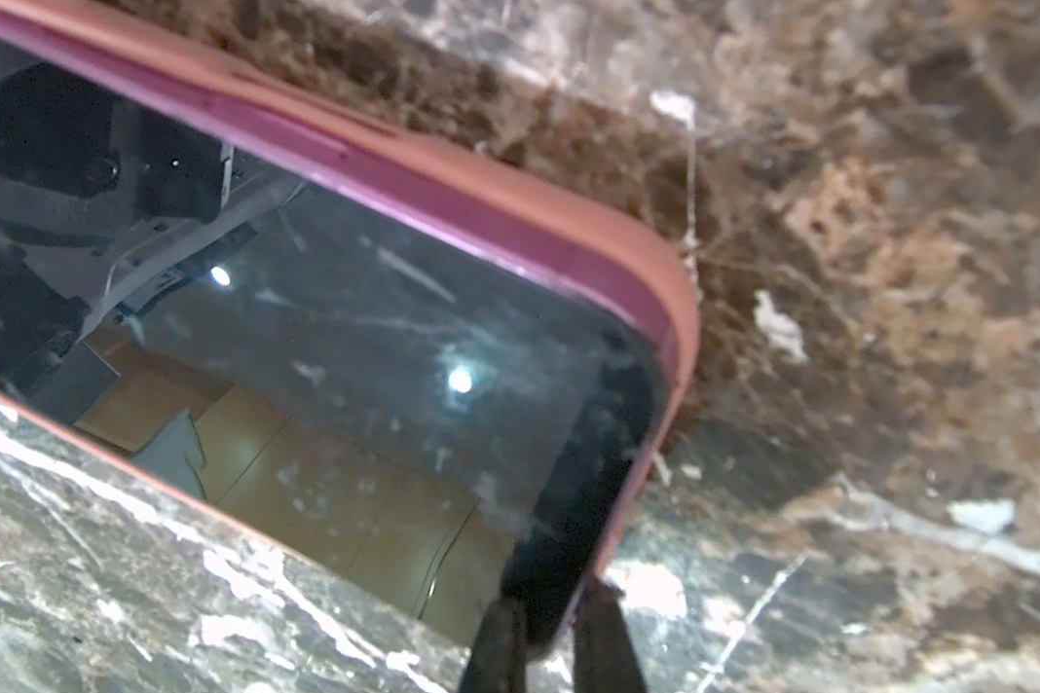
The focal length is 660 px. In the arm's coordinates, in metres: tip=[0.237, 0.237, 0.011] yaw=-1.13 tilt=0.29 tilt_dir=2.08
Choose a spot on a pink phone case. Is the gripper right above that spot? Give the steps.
Pink phone case: at (574, 245)
Where the gripper would land: (569, 537)
Error right in the image ≈ 0.002 m
Error up in the image ≈ 0.056 m
Image right, in the arm's axes = (cos(yaw), sin(yaw)) = (cos(-1.13), sin(-1.13)) = (0.427, -0.904)
Image up, in the arm's axes = (-sin(yaw), cos(yaw)) = (0.904, 0.427)
Move = error right × image right + error up × image up = 0.002 × (0.427, -0.904) + 0.056 × (0.904, 0.427) = (0.051, 0.022) m
Target = tip + move = (0.237, 0.237) + (0.051, 0.022) = (0.288, 0.259) m
Length of the move = √(0.051² + 0.022²) = 0.056 m
Lined up (within 0.02 m)? 0.056 ≥ 0.02, so no
